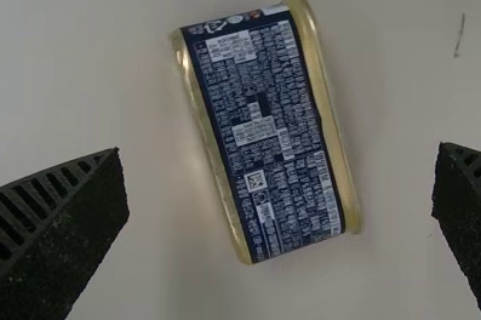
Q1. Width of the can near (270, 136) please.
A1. about 5cm

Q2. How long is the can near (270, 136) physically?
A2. about 9cm

